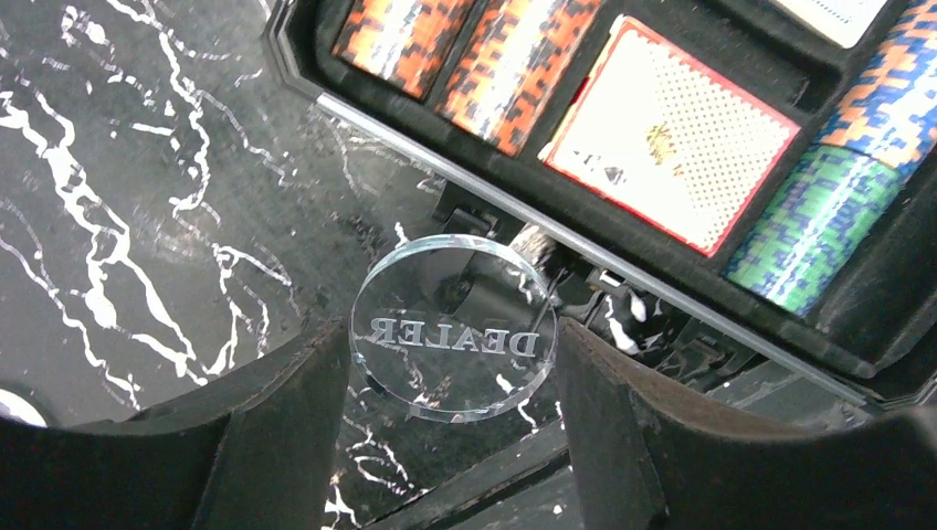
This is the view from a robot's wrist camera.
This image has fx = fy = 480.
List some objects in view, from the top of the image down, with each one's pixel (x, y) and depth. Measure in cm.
orange poker chip: [404, 44], 17.2 cm
red playing card deck: [652, 130], 20.0 cm

